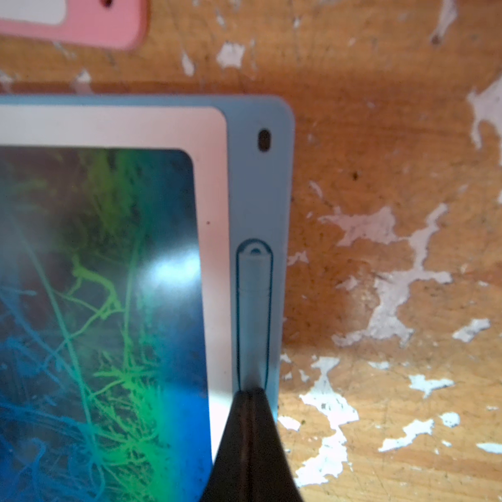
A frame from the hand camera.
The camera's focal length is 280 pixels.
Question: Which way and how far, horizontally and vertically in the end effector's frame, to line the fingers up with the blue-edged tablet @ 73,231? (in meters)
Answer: Left by 0.050 m and up by 0.056 m.

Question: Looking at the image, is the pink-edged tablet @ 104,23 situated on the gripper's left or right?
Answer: Left.

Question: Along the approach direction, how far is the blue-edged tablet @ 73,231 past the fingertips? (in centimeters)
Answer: Around 0.9 cm.

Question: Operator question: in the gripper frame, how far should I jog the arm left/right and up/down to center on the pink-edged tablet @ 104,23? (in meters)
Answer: Left by 0.034 m and up by 0.101 m.

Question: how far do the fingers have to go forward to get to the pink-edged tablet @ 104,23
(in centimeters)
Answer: Around 1.5 cm.

